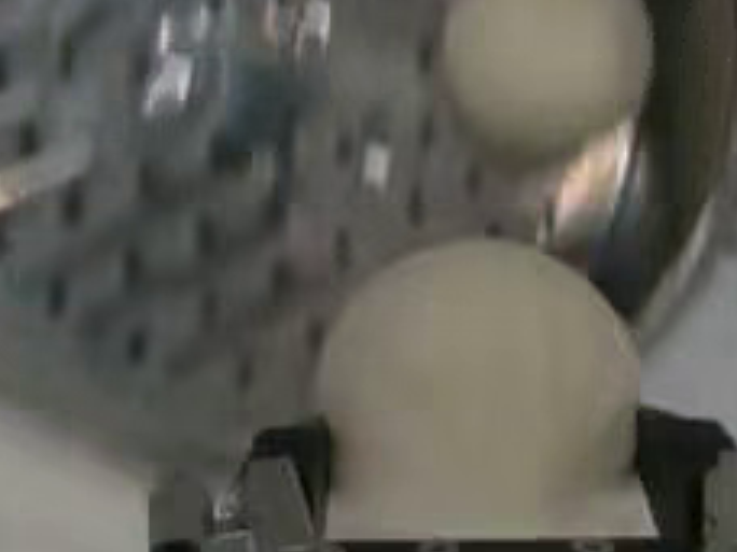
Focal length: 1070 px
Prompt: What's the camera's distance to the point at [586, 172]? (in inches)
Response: 14.7

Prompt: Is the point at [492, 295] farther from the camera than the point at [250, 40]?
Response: No.

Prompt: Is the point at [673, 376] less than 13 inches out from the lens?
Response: No.

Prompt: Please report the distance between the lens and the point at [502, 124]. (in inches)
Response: 14.2

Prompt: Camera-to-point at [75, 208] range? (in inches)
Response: 13.2

